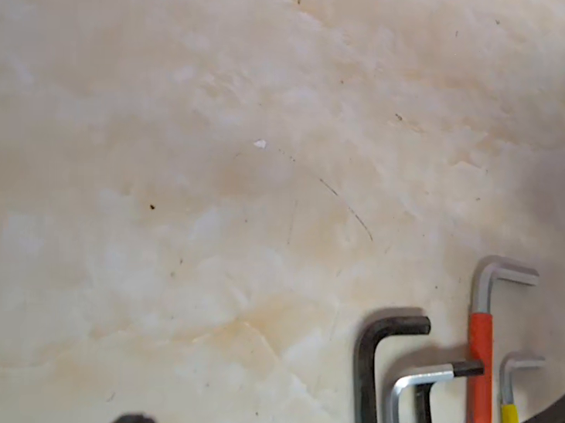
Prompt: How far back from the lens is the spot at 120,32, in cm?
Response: 30.5 cm

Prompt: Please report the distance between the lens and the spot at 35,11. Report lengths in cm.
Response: 29.4 cm

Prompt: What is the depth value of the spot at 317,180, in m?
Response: 0.319 m

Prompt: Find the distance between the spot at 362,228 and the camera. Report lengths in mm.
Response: 321 mm

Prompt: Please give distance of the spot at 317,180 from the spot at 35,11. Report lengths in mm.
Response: 176 mm

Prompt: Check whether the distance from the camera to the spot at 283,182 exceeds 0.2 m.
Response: yes

